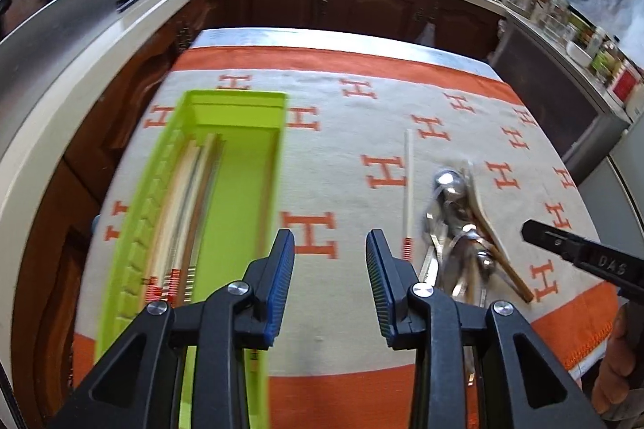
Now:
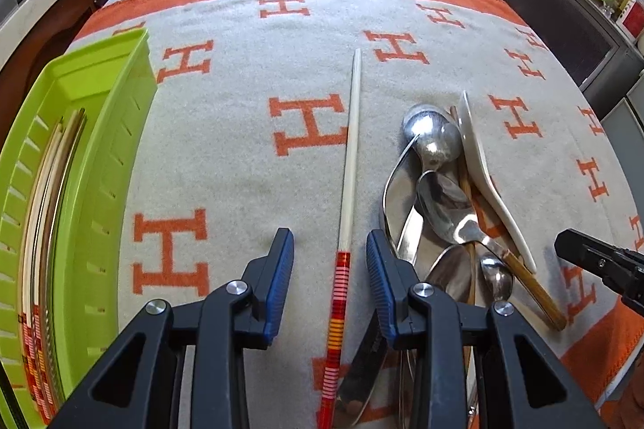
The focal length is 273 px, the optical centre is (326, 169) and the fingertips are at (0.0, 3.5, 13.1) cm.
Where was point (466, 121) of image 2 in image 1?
[470, 177]
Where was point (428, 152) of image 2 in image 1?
[449, 192]
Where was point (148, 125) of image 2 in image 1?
[282, 158]
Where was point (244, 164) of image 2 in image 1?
[351, 190]
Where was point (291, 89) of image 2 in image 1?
[373, 151]
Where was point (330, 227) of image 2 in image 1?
[400, 227]
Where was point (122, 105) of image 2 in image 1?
[279, 143]
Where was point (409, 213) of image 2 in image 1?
[438, 224]
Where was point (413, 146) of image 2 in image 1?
[440, 189]
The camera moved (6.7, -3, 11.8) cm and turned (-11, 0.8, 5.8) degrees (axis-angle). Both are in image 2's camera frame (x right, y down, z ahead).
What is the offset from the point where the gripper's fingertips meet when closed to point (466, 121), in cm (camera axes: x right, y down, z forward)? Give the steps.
Match in image 1: (470, 177)
Lens distortion: too large to triangulate
Depth by eye: about 14.1 cm
Right of the camera: about 8.1 cm
Down from the camera: about -2.8 cm
Offset = (right, down, depth) - fingertips = (8.1, -2.8, 14.1) - (0.0, 3.5, 13.1) = (8.1, -6.3, 1.0) cm
Would the fingertips close on that exact spot? no
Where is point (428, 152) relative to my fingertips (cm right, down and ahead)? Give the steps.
Match in image 1: (449, 192)
Lens distortion: too large to triangulate
Depth by eye: about 14.4 cm
Right of the camera: about 5.7 cm
Down from the camera: about -1.0 cm
Offset = (right, down, depth) - fingertips = (5.7, -1.0, 14.4) - (0.0, 3.5, 13.1) = (5.7, -4.5, 1.3) cm
Would the fingertips close on that exact spot? no
